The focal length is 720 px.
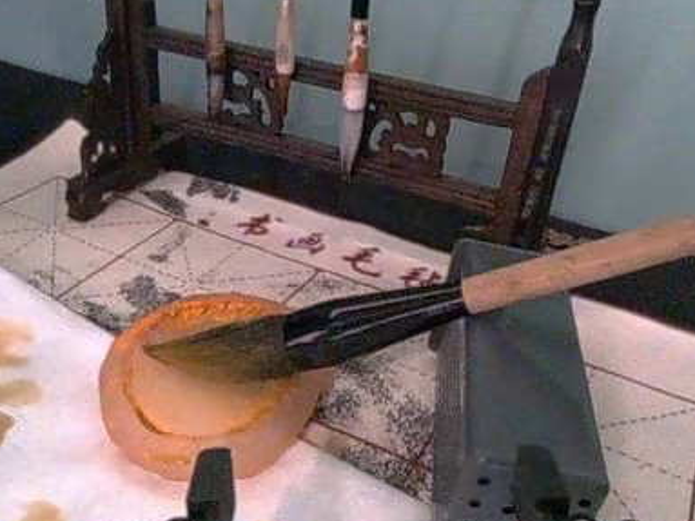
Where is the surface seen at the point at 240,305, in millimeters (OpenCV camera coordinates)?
(-50, 21, 337)

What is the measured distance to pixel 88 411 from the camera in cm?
29.9

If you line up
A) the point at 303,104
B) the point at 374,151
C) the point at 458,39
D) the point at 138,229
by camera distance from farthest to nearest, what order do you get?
the point at 303,104 > the point at 458,39 > the point at 138,229 > the point at 374,151

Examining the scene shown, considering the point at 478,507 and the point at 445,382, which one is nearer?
the point at 478,507

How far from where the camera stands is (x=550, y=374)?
0.243 metres

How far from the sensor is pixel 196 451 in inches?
10.48

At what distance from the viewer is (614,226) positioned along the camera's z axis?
46.3 centimetres

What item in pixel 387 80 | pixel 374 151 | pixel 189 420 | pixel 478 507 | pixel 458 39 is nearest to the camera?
pixel 478 507

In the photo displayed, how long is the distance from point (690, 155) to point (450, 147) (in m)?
0.149

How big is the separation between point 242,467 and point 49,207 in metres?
0.246

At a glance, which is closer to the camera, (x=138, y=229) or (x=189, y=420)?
(x=189, y=420)

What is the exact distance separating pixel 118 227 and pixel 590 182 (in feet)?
0.968

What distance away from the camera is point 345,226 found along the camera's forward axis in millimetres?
437

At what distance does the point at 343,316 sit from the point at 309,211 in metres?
0.182

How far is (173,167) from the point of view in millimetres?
491

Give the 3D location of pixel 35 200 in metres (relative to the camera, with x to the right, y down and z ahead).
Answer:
(-0.195, -0.038, 0.444)

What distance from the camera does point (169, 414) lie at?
0.282m

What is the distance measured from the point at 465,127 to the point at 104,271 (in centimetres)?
24.8

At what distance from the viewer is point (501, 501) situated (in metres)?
0.213

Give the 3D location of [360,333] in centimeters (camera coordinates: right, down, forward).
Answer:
(0.5, 2.8, 27.4)

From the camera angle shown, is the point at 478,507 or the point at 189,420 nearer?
the point at 478,507

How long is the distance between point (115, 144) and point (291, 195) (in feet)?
0.373

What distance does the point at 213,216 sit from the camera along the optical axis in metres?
0.440
